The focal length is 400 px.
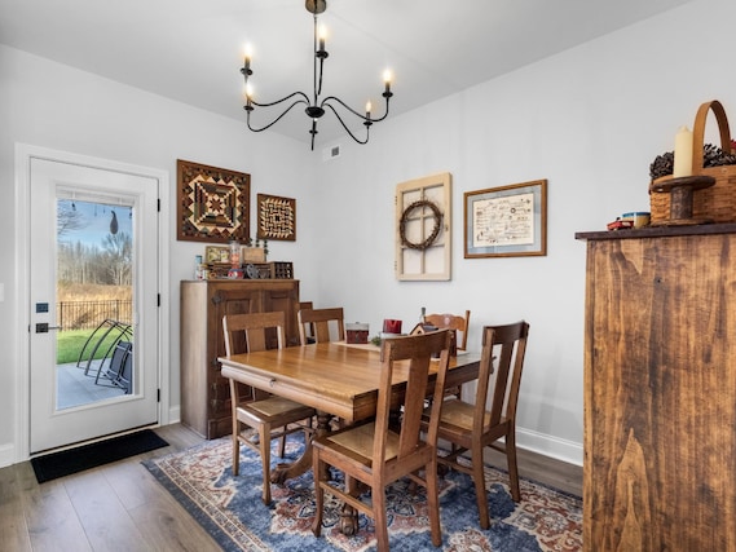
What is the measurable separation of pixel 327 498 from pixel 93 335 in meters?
2.27

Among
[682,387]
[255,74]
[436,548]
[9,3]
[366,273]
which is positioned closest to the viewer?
[682,387]

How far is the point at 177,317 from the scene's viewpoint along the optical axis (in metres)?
3.56

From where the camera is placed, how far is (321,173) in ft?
15.3

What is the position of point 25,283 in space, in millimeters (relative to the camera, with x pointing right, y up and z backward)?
(-2423, -54, -2753)

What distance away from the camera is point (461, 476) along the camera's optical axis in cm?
260

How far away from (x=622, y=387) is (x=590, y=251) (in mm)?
349

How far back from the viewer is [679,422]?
3.10 ft

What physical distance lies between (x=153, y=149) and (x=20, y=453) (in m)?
2.50

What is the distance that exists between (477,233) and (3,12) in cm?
348

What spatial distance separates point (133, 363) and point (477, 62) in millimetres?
3647

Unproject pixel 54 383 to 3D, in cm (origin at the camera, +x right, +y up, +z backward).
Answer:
(-233, -80, -290)

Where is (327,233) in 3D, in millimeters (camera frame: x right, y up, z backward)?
(-469, 492, -4596)

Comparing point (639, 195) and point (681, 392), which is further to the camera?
point (639, 195)

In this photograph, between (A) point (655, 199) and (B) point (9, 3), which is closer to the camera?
(A) point (655, 199)

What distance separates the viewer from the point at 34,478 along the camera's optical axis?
2489mm

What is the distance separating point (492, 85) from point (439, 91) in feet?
1.42

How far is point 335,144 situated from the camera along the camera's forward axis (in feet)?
14.7

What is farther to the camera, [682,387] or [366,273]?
[366,273]

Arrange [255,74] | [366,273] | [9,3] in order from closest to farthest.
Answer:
[9,3]
[255,74]
[366,273]

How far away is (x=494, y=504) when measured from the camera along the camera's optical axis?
2.27 metres

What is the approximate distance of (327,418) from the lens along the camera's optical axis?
2260 millimetres

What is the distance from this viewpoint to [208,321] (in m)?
3.23
